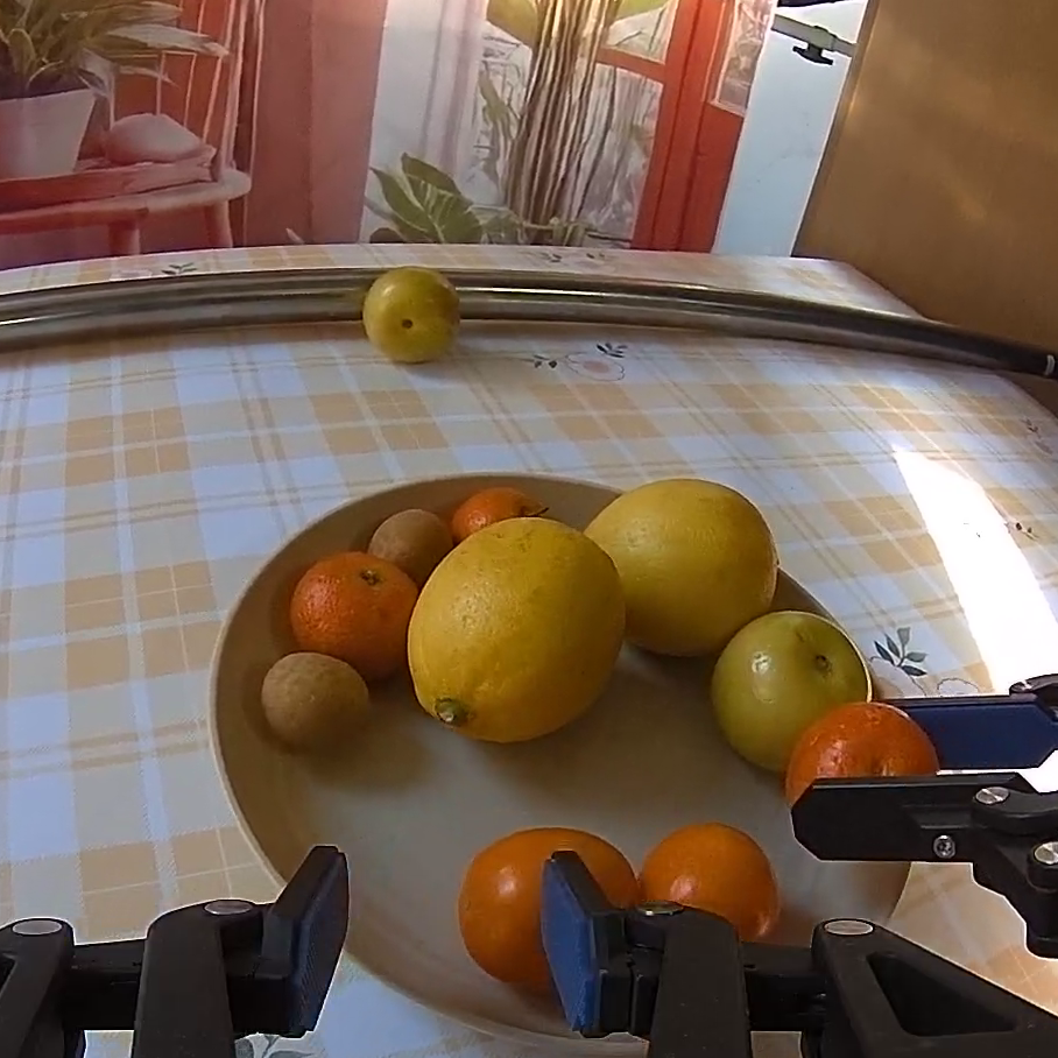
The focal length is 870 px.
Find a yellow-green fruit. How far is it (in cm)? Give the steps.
Position in the image: (516, 623)
Edges: (474, 737), (559, 523)
Apparent size = √((559 - 474)² + (737 - 523)²) = 230 px
Physical size ≈ 5.9 cm
Distance from the camera = focal length · physical size / apparent size = 870 · 5.9 / 230 = 22.3 cm
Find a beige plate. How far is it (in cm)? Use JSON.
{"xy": [413, 797], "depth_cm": 22.5}
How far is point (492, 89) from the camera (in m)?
0.696
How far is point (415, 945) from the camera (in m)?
0.196
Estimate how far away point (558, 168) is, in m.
0.767
